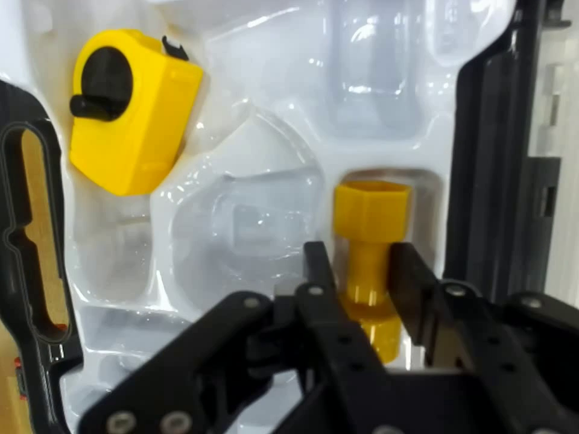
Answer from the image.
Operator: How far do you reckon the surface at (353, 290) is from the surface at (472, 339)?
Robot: 5.9 centimetres.
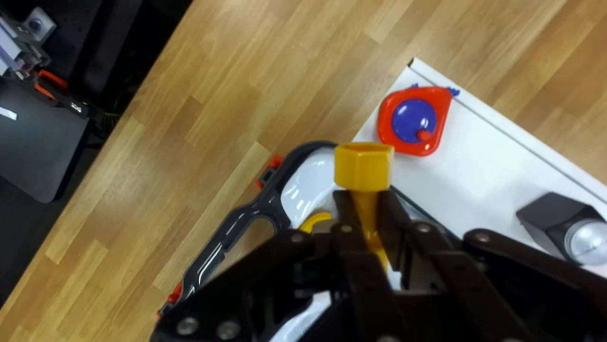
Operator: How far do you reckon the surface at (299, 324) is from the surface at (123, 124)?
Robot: 36.4 centimetres.
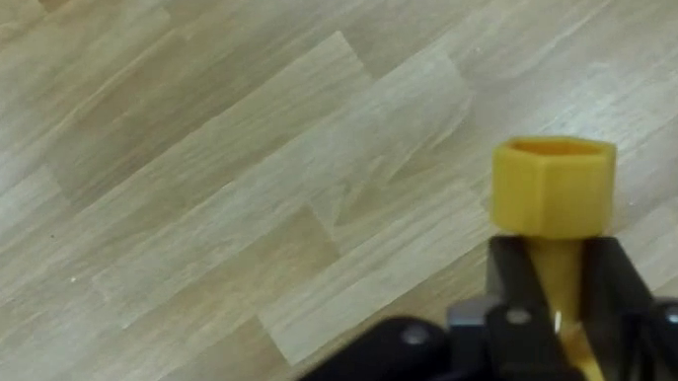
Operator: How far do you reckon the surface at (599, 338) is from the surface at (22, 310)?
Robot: 27.8 centimetres.
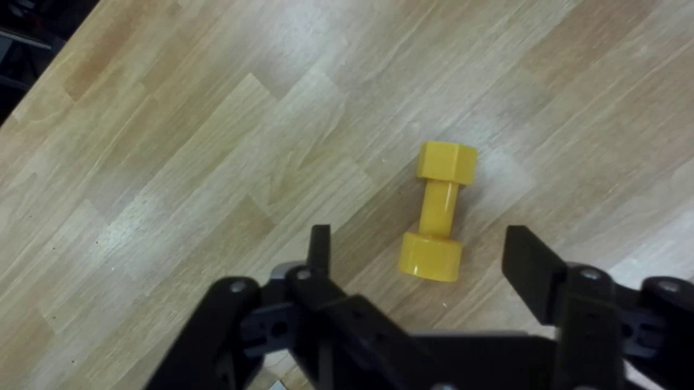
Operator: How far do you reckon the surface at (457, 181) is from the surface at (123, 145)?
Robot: 21.6 centimetres.
